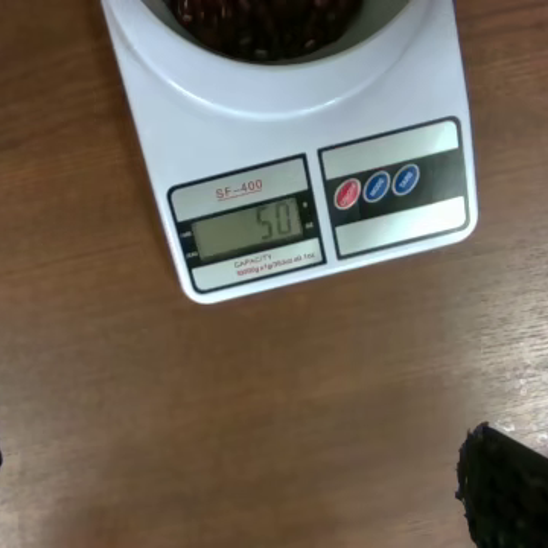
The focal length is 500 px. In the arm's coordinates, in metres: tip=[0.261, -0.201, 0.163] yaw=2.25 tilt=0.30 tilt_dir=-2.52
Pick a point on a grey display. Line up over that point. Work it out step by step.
Grey display: at (262, 226)
Spot straight below the gripper: (230, 293)
Gap right in the picture ≈ 0.015 m
Gap up in the picture ≈ 0.034 m
Picture right, in the arm's axes = (cos(yaw), sin(yaw)) = (cos(2.25), sin(2.25)) = (-0.628, 0.778)
Picture up, in the arm's axes = (-sin(yaw), cos(yaw)) = (-0.778, -0.628)
Move = gap right × picture right + gap up × picture up = 0.015 × (-0.628, 0.778) + 0.034 × (-0.778, -0.628) = (-0.036, -0.010) m
Target = tip + move = (0.261, -0.201) + (-0.036, -0.010) = (0.225, -0.211) m
Length of the move = √((-0.036)² + (-0.010)²) = 0.037 m
Lined up before the move (within 0.02 m)? 0.037 ≥ 0.02, so no
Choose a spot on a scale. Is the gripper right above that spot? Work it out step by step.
Scale: at (309, 152)
Spot straight below the gripper: (230, 293)
Gap right in the picture ≈ 0.036 m
Gap up in the picture ≈ 0.069 m
Picture right, in the arm's axes = (cos(yaw), sin(yaw)) = (cos(2.25), sin(2.25)) = (-0.628, 0.778)
Picture up, in the arm's axes = (-sin(yaw), cos(yaw)) = (-0.778, -0.628)
Move = gap right × picture right + gap up × picture up = 0.036 × (-0.628, 0.778) + 0.069 × (-0.778, -0.628) = (-0.076, -0.015) m
Target = tip + move = (0.261, -0.201) + (-0.076, -0.015) = (0.185, -0.216) m
Length of the move = √((-0.076)² + (-0.015)²) = 0.077 m
Lined up (within 0.02 m)? 0.077 ≥ 0.02, so no
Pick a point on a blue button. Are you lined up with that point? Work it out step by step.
Blue button: at (378, 184)
Spot straight below the gripper: (230, 293)
Gap right in the picture ≈ 0.070 m
Gap up in the picture ≈ 0.055 m
Picture right, in the arm's axes = (cos(yaw), sin(yaw)) = (cos(2.25), sin(2.25)) = (-0.628, 0.778)
Picture up, in the arm's axes = (-sin(yaw), cos(yaw)) = (-0.778, -0.628)
Move = gap right × picture right + gap up × picture up = 0.070 × (-0.628, 0.778) + 0.055 × (-0.778, -0.628) = (-0.087, 0.020) m
Target = tip + move = (0.261, -0.201) + (-0.087, 0.020) = (0.174, -0.181) m
Length of the move = √((-0.087)² + 0.020²) = 0.089 m
Lined up (within 0.02 m)? 0.089 ≥ 0.02, so no
